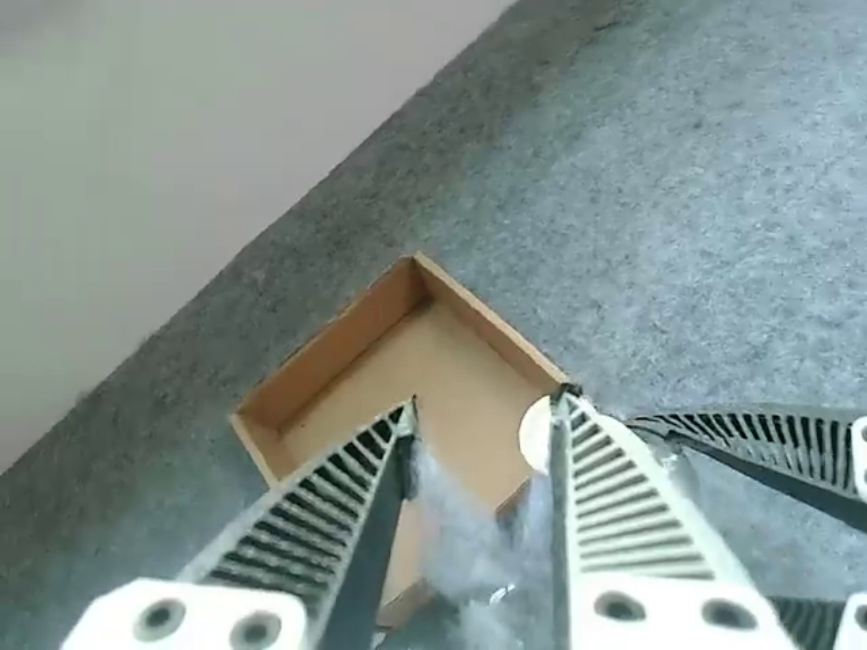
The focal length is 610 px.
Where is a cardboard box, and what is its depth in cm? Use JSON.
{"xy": [420, 337], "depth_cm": 37.1}
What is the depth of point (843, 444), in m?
0.133
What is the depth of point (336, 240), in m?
0.426
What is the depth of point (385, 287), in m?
0.374
